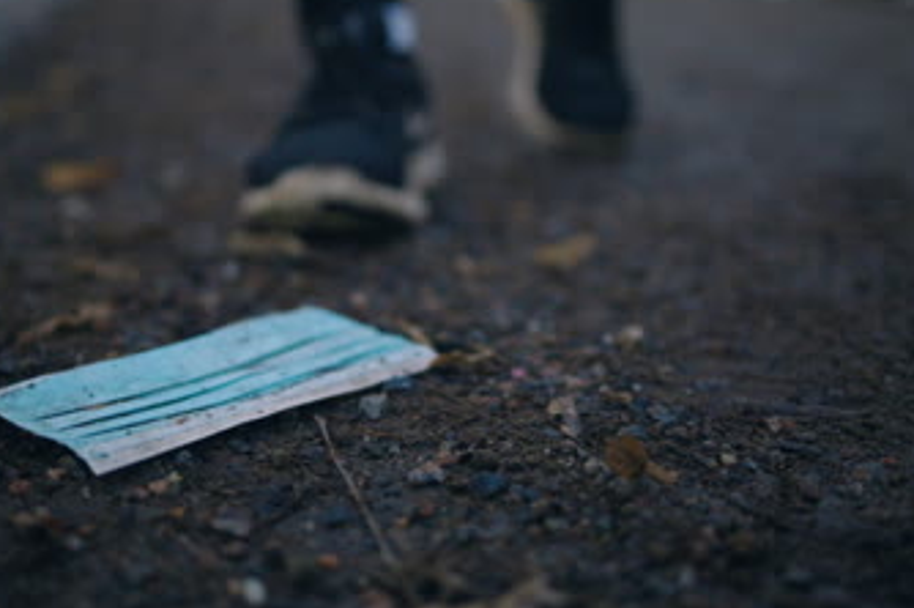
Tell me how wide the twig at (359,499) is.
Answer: 0.003 metres.
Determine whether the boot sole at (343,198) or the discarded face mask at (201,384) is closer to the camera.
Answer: The discarded face mask.
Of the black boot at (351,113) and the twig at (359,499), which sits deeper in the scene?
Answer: The black boot.
